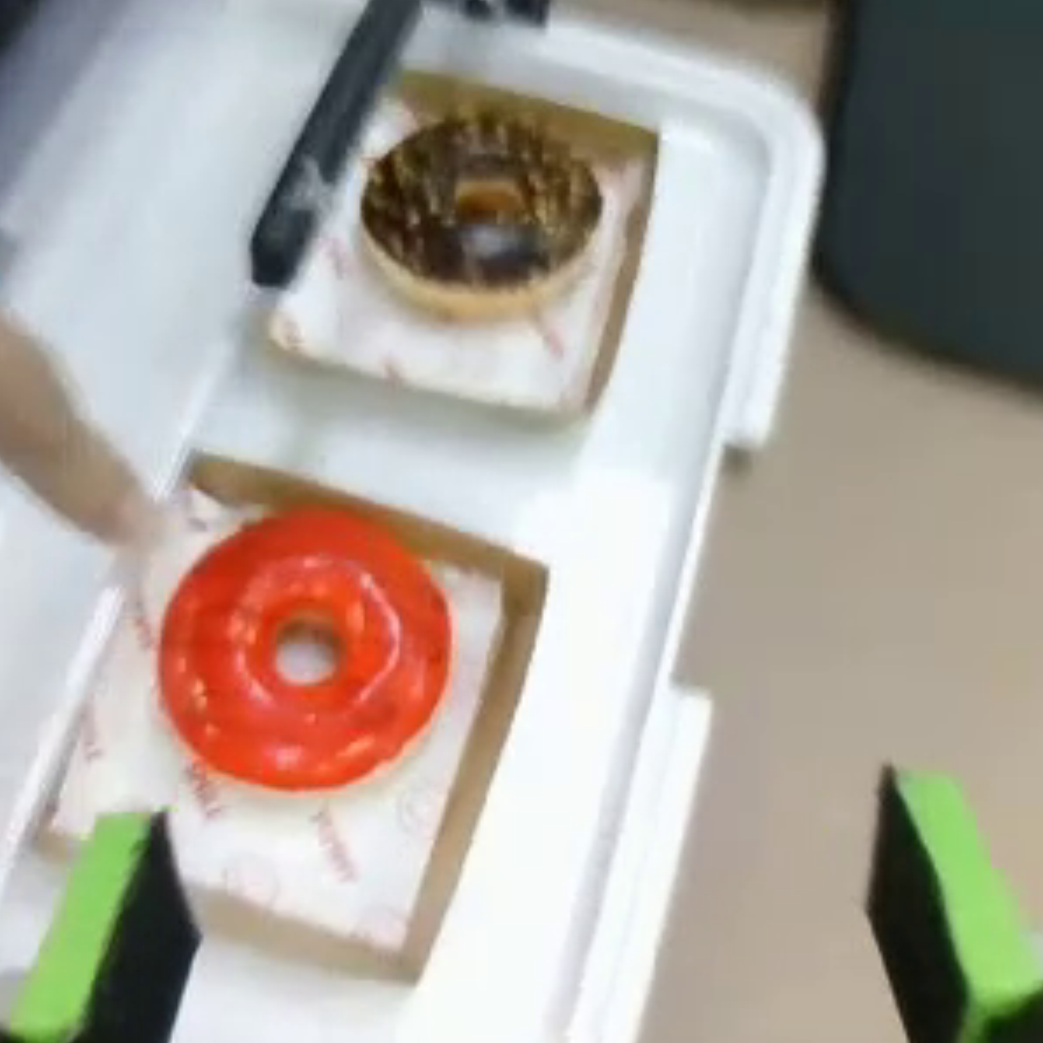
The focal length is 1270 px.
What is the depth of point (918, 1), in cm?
59.0
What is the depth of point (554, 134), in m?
0.50
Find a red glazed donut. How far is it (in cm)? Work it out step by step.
Location: (327, 575)
Endpoints: (159, 651), (449, 651)
Span in pixels = 449 - 159 = 290 px
Real span ≈ 9.0 cm
Depth = focal length * real span / span in pixels = 1270 * 9.0 / 290 = 39.4 cm
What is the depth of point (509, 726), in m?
0.39
